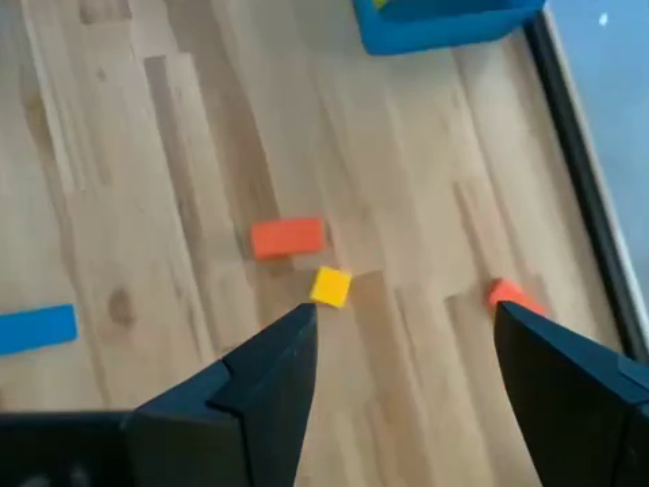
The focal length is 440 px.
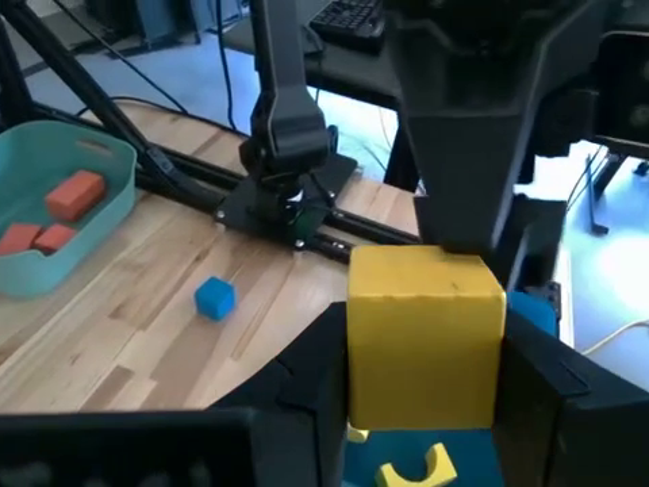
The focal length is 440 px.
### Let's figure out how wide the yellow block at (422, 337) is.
The yellow block at (422, 337) is approximately 2.9 centimetres in width.

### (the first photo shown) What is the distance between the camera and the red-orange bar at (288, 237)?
The camera is separated from the red-orange bar at (288, 237) by 38.8 centimetres.

